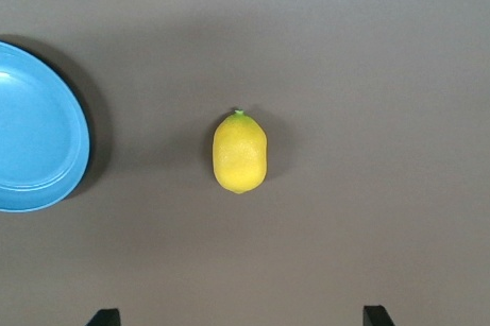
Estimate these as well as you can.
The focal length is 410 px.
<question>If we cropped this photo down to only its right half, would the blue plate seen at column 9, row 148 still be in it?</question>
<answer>No.</answer>
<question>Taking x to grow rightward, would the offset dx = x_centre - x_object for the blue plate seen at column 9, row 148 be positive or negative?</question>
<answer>Positive.</answer>
